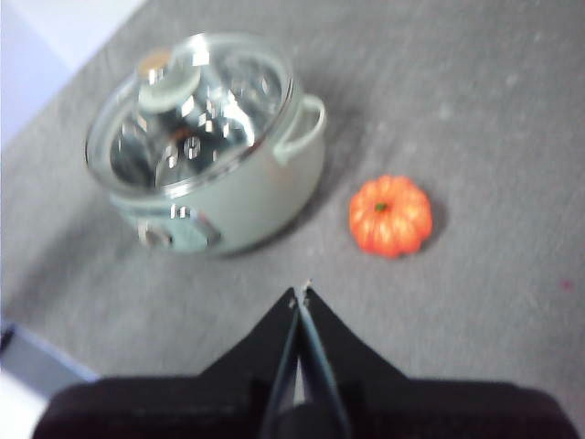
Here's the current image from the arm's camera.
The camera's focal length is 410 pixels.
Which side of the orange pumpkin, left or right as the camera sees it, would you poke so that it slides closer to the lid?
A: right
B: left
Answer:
A
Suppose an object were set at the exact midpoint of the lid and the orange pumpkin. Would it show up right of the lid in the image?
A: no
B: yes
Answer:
B
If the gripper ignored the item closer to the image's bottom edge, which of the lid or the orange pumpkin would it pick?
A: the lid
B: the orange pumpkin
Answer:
A
